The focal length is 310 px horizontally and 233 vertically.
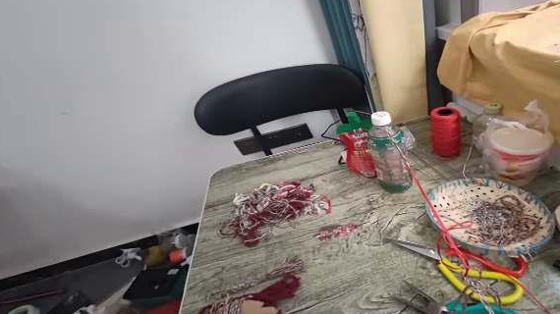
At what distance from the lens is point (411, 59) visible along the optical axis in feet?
2.017

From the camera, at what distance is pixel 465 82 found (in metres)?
0.554

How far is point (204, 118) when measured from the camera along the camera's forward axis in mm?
913

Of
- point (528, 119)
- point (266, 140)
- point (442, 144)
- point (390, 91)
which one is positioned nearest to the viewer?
point (528, 119)

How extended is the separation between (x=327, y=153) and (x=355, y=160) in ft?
0.470

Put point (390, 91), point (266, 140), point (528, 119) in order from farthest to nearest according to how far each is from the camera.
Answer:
point (266, 140), point (390, 91), point (528, 119)

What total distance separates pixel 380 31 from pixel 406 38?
0.059 meters

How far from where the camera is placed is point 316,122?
111.7 centimetres

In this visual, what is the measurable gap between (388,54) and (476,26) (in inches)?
7.57

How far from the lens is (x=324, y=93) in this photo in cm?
88.1

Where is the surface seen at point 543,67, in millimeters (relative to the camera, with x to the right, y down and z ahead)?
(360, -161, 339)

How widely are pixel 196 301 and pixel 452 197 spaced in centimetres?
45.9

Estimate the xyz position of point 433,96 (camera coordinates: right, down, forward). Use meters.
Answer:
(0.395, -0.207, 0.729)

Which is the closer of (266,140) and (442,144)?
(442,144)

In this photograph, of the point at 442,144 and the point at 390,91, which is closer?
the point at 442,144

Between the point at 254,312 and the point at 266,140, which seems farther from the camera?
the point at 266,140

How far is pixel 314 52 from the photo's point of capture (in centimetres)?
93.7

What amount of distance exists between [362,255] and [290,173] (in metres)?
0.310

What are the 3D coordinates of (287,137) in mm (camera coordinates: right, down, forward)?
(29, -96, 1145)

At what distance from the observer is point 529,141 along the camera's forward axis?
0.388 metres

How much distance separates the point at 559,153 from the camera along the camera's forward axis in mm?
470

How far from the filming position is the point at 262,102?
871mm

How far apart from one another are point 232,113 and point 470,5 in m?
0.667
